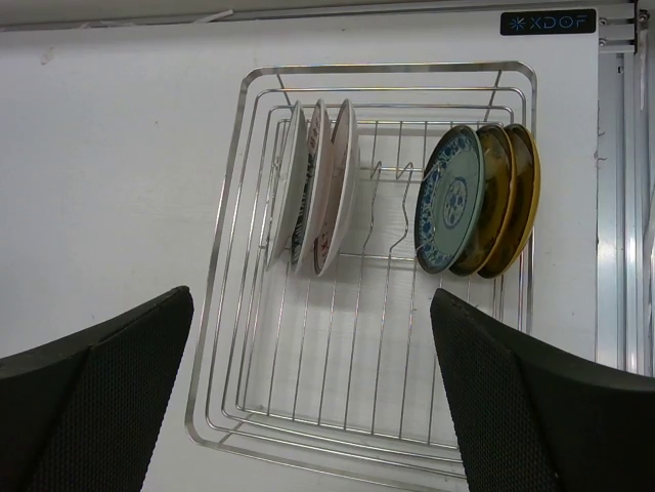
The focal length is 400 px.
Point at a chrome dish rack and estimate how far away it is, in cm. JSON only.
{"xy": [317, 376], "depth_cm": 47.6}
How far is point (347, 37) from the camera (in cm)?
55.6
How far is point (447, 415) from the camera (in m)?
0.44
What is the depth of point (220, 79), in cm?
58.6
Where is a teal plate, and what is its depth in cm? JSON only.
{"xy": [451, 194], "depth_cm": 42.0}
